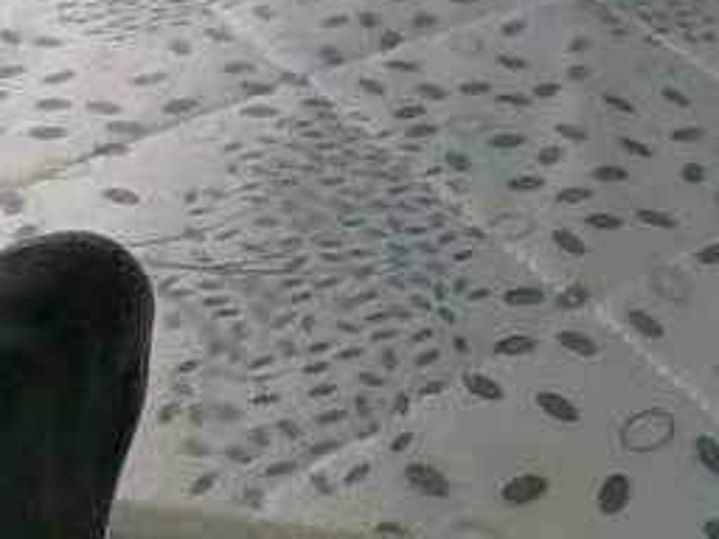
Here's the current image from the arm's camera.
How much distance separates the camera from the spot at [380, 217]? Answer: ~25.6 centimeters
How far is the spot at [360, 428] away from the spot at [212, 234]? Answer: ~6.2 centimeters
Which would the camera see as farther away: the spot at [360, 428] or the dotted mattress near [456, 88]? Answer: The dotted mattress near [456, 88]
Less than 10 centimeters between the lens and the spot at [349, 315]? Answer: No
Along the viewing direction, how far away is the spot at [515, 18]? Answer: ~32.2 centimeters
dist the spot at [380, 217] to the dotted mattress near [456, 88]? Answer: ~5.7 centimeters
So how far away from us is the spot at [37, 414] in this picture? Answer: ~7.9 centimeters
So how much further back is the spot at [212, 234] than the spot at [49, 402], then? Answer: ~17.0 centimeters
